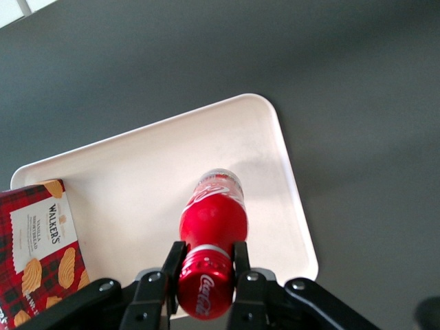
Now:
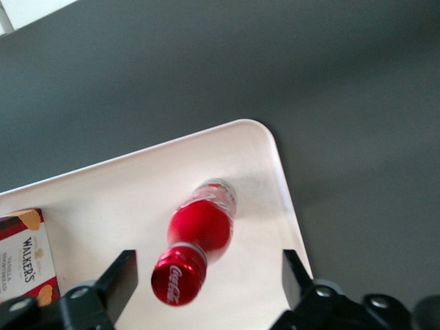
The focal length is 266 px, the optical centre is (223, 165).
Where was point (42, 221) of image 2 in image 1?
[64, 190]
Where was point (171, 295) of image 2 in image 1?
moved
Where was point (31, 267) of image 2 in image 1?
[57, 230]
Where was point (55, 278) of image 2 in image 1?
[77, 241]
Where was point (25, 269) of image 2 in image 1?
[51, 232]
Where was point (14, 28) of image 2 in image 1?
[32, 10]
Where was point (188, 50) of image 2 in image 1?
[193, 28]
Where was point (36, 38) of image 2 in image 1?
[52, 20]
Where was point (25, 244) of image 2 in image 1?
[51, 210]
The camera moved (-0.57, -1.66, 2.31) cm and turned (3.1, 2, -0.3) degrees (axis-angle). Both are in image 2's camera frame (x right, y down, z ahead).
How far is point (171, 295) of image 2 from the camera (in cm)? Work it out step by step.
In image 1: it moved, so can't triangulate
Estimated depth ≈ 13.9 cm
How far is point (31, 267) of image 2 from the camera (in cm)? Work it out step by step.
In image 1: (57, 230)
Lens distortion: small
With the camera's turn undone = (57, 230) rotated by (-3.1, -2, 0.3) degrees = (41, 246)
Parallax in y = 246 - 267 = -21 px
Pixels from centre = 246 - 165 = 81 px
Depth = (focal length · move down - pixels from centre · move ahead) / parallax = (266 · (-1.66) - 81 · 2.31) / (-21) = (-441.56 - 187.11) / (-21) = -628.67 / (-21) = 29.9 cm
